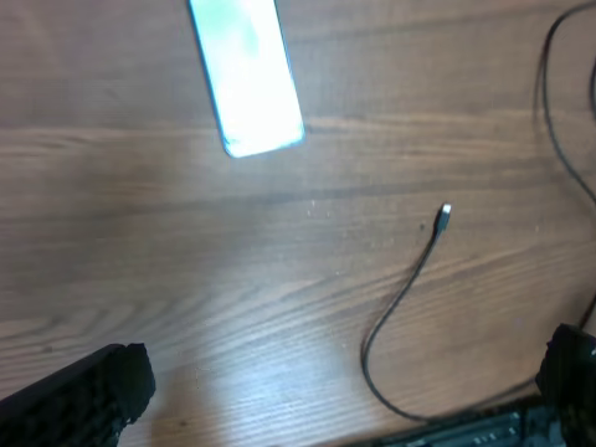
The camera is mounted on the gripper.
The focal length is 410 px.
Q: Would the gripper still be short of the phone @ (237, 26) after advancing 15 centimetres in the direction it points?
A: yes
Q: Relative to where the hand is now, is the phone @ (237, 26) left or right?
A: left
